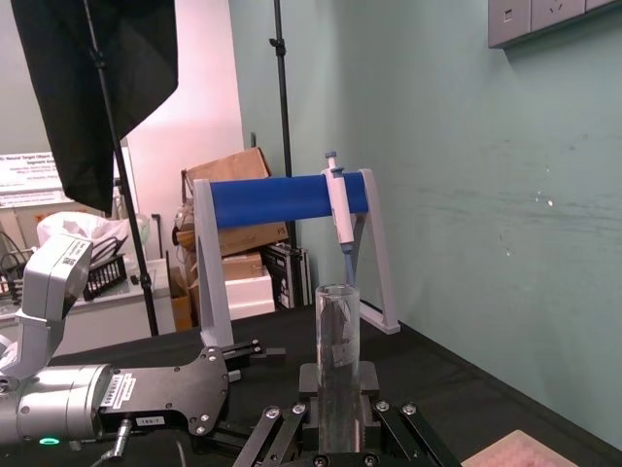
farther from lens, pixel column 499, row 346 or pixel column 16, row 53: Pixel column 16, row 53
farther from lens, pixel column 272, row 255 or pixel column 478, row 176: Pixel column 272, row 255
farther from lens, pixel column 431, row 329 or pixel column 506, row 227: Pixel column 431, row 329
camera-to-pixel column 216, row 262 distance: 53.1 cm
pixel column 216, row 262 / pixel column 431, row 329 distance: 74.9 cm
